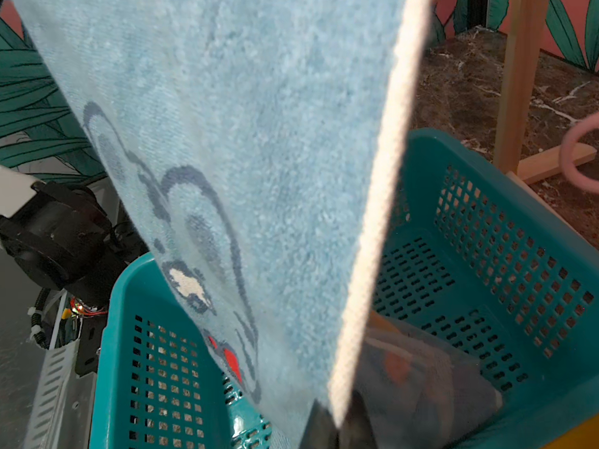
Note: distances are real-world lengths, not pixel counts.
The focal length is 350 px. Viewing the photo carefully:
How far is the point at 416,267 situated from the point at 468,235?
6.6cm

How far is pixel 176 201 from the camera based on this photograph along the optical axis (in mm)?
138

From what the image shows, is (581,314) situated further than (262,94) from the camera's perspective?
Yes

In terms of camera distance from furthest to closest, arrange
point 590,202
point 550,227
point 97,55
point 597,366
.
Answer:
point 590,202 → point 550,227 → point 597,366 → point 97,55

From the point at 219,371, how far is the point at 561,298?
12.30 inches

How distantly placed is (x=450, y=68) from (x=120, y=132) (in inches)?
24.71

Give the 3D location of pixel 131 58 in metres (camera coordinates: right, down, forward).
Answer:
(-0.051, -0.048, 0.112)

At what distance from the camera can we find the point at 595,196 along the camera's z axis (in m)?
0.361

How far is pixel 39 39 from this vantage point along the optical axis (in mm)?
162

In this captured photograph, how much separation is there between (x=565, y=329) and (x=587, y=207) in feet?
0.613

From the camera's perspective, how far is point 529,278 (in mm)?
273

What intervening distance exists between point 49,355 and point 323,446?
0.494m

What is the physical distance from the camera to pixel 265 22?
2.35 inches

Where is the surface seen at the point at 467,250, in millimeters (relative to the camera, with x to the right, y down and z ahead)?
(170, 25, 337)

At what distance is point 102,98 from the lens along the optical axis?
5.59 inches

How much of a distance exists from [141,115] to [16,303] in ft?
1.782

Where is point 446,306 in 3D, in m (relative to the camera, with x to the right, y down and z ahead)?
(0.147, 0.075, 0.335)

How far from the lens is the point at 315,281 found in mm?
77

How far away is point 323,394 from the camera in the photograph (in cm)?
8.5

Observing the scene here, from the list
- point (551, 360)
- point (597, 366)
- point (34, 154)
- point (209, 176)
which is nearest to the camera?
point (209, 176)

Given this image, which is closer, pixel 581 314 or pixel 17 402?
pixel 581 314

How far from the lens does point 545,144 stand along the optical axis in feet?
1.406

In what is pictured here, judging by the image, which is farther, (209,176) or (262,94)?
(209,176)
